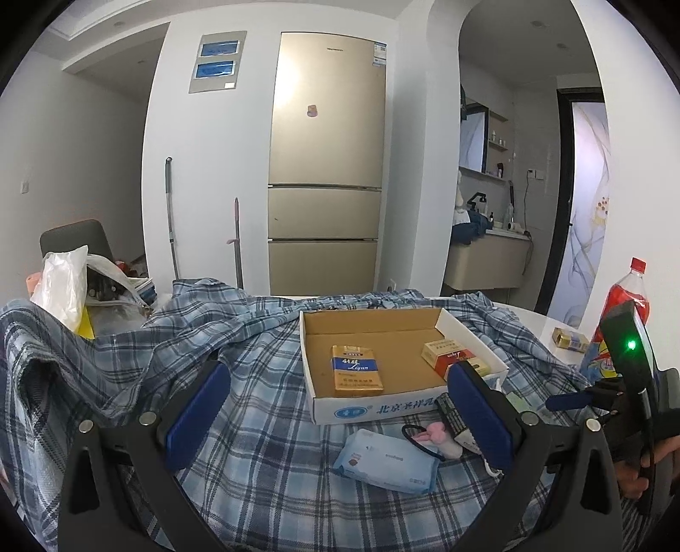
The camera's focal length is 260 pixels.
additional distance the spot at pixel column 172, row 264 beyond the spot at pixel column 511, row 381: 123.1 cm
distance from the spot at pixel column 237, row 325 to the spot at pixel column 558, row 301: 220.7 cm
the spot at pixel column 416, row 313/the spot at pixel column 237, row 433 closer to camera: the spot at pixel column 237, row 433
distance camera to the spot at pixel column 558, row 301: 152.6 cm
lens-to-spot at pixel column 237, row 325 distance: 38.0 cm
